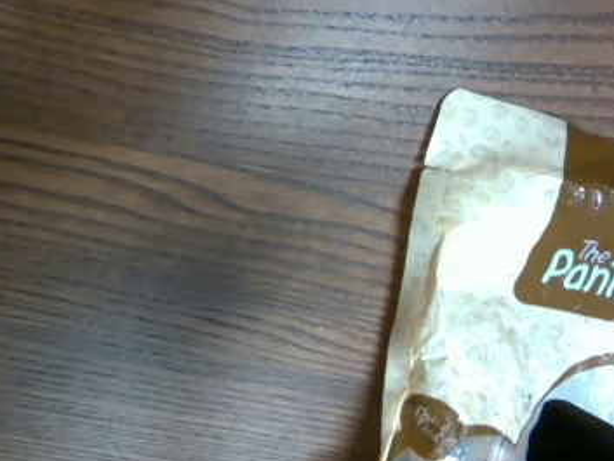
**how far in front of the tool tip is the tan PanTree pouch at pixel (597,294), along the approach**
around 9.6 centimetres

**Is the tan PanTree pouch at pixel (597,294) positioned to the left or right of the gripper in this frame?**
right

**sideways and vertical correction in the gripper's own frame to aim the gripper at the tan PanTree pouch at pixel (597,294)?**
12.7 centimetres to the right; 3.5 centimetres down

